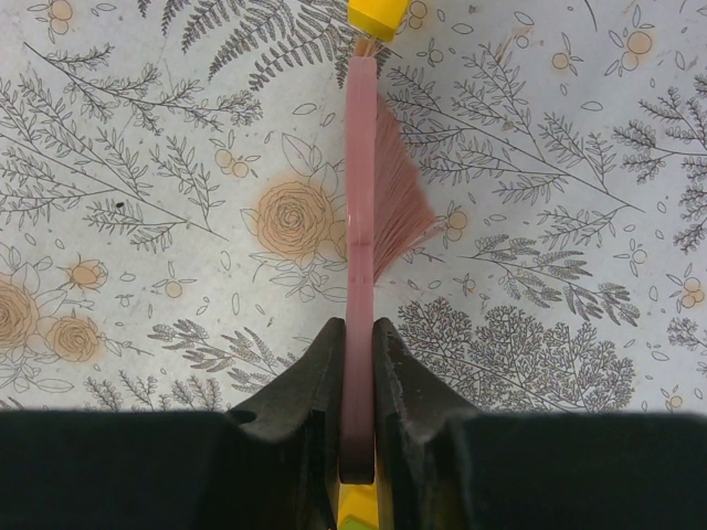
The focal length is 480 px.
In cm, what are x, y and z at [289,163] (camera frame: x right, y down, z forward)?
(-3.3, -5.3, 25.3)

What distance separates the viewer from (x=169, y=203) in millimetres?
256

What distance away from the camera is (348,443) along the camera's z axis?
11.2 cm

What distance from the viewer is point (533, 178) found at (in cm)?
25.6

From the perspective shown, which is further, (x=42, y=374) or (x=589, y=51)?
(x=42, y=374)

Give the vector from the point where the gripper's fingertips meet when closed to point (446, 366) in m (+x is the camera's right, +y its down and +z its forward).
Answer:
(0.052, 0.038, 0.125)

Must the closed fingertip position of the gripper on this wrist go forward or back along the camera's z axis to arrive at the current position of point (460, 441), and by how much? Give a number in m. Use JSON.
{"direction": "back", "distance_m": 0.113}

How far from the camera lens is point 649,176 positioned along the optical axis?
0.257 meters

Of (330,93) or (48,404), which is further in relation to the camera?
(48,404)

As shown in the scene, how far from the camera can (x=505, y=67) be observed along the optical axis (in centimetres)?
24.6

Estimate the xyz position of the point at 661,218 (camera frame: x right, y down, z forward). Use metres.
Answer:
(0.171, -0.026, 0.261)

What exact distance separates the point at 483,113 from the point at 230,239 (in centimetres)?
15.0

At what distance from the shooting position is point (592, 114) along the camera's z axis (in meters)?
0.251

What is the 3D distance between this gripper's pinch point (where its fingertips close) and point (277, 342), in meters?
0.131

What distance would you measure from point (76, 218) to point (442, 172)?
0.646ft

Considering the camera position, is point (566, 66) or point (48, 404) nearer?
point (566, 66)

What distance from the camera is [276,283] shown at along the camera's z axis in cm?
26.4

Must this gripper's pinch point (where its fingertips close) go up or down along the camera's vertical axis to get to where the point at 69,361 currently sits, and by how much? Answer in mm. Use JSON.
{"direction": "down", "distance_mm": 35}

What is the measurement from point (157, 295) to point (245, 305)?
4.9 cm

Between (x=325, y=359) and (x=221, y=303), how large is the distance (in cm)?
17.3

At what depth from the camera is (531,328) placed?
271 mm

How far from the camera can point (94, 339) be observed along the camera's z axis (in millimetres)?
268

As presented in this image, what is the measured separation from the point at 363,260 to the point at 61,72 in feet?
0.661

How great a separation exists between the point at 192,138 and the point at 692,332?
301 mm

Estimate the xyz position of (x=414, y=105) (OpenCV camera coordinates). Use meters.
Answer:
(0.032, -0.083, 0.249)
